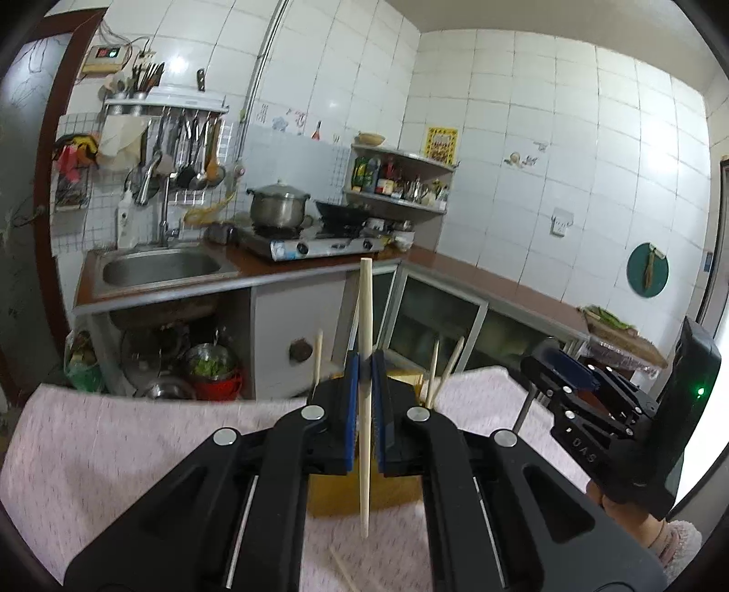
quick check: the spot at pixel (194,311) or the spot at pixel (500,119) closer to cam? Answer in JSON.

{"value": "spot at pixel (194,311)"}

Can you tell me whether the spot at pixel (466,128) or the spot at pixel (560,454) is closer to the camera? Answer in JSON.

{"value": "spot at pixel (560,454)"}

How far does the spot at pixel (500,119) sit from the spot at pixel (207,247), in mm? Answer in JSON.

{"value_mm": 1962}

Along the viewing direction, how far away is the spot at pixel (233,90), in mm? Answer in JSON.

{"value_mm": 997}

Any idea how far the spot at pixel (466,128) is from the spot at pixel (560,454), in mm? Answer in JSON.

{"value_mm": 2026}

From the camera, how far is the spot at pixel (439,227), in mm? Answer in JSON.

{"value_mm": 1984}

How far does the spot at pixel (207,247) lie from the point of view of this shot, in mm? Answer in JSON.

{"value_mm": 1081}

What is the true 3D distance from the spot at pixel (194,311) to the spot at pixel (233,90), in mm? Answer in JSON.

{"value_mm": 1052}

